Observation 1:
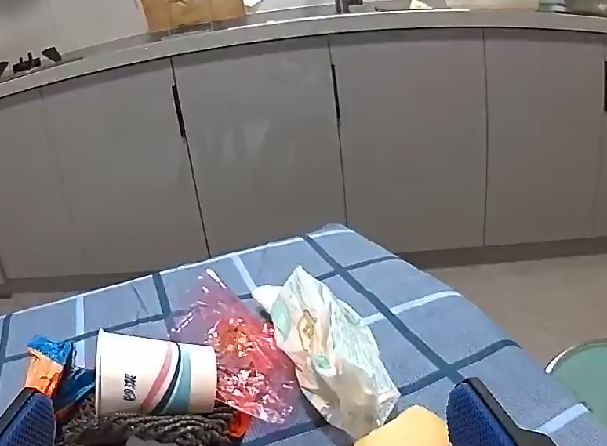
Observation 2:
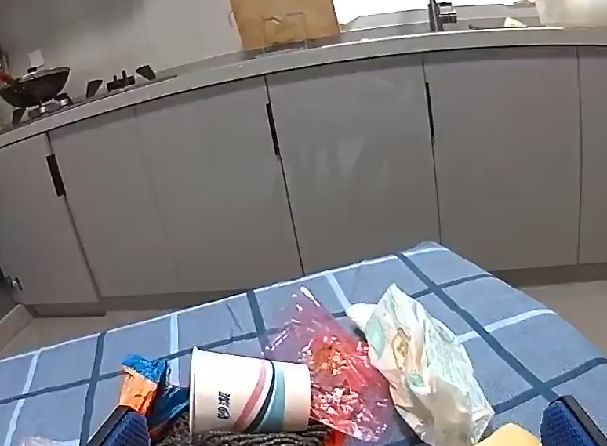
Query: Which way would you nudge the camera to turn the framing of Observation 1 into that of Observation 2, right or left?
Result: left
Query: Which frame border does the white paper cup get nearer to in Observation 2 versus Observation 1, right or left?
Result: right
